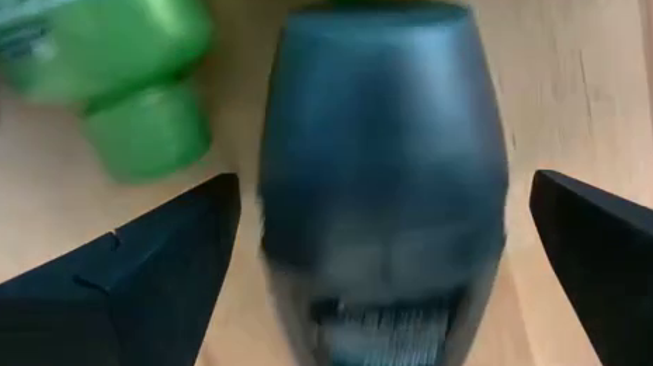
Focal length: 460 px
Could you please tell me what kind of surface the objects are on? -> They are on a light brown, wooden-looking surface.
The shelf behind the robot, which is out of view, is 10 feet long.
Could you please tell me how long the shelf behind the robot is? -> 10 feet
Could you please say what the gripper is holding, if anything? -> The gripper does not appear to be holding anything, as there are gaps between its jaws and the dark object between them.
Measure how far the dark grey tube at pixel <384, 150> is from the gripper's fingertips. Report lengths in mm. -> 37
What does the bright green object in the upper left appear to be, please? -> A green bottle-like container
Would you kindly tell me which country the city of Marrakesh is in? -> Marrakesh is in Morocco.
